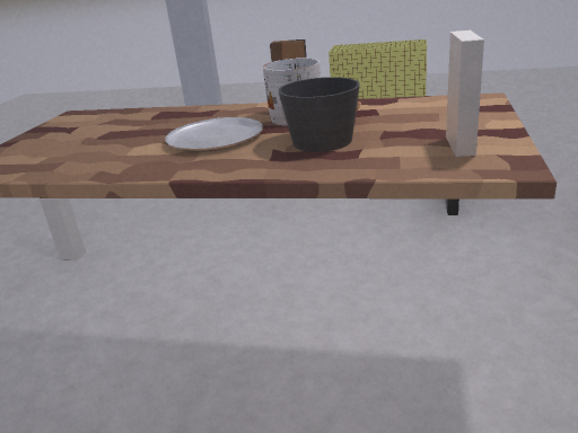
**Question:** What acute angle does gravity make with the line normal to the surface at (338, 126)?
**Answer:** Approximately 80 deg

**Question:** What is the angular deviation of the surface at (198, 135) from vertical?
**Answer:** Approximately 90 deg

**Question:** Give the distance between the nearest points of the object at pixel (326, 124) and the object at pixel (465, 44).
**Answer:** Approximately 15.6 cm

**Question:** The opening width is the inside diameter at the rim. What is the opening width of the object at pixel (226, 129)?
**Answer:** Approximately 20.3 cm

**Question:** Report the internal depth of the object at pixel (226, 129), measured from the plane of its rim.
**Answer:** Approximately 1.2 cm

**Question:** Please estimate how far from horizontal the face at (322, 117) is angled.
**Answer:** Approximately 80 deg

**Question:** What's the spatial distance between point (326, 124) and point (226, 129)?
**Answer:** Approximately 29.5 cm

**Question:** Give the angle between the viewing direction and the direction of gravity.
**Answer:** Approximately 63 deg

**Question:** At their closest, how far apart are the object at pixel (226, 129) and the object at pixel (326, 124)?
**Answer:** Approximately 7.3 cm

